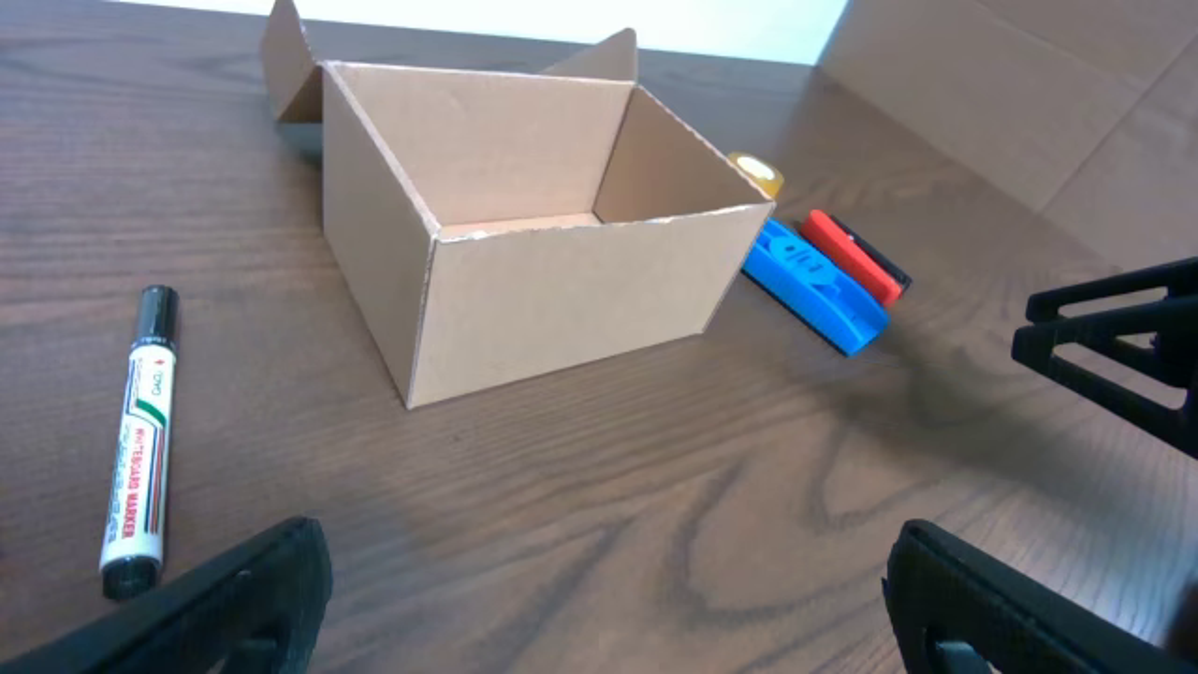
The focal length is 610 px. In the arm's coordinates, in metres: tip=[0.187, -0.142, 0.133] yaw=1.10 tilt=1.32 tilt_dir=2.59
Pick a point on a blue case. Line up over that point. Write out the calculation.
Blue case: pixel (792, 270)
Going straight down, the gripper lands: below the image
Gap right in the image ≈ 0.177 m
Gap up in the image ≈ 0.305 m
Image right, in the arm's axes = (cos(yaw), sin(yaw)) = (cos(1.10), sin(1.10)) = (0.454, 0.891)
Image up, in the arm's axes = (-sin(yaw), cos(yaw)) = (-0.891, 0.454)
Move = gap right · image right + gap up · image up = 0.177 · (0.454, 0.891) + 0.305 · (-0.891, 0.454) = (-0.191, 0.296) m
Goal = tip + move = (0.187, -0.142) + (-0.191, 0.296) = (-0.004, 0.154) m
Length of the move = √((-0.191)² + 0.296²) = 0.352 m
Lined up before moving (within 0.02 m)? 0.352 ≥ 0.02, so no
